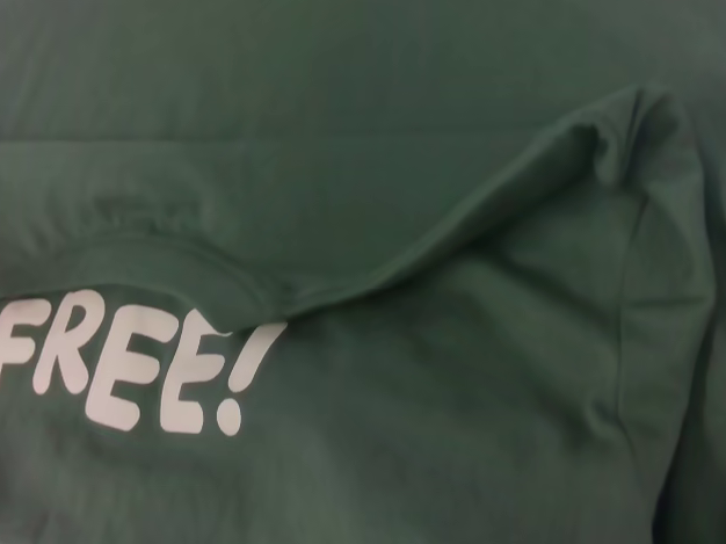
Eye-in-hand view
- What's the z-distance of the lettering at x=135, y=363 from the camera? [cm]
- 31 cm
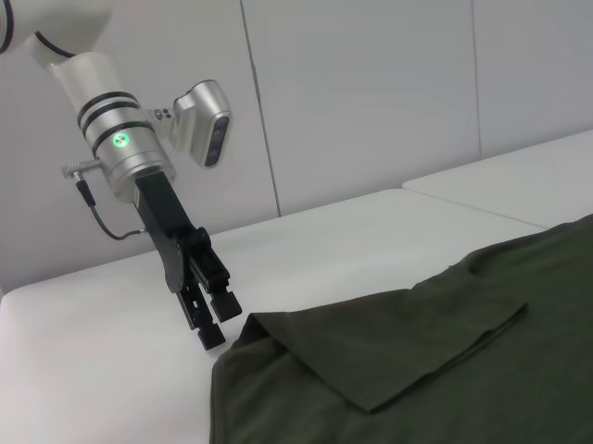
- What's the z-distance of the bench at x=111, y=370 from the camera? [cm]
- 48 cm
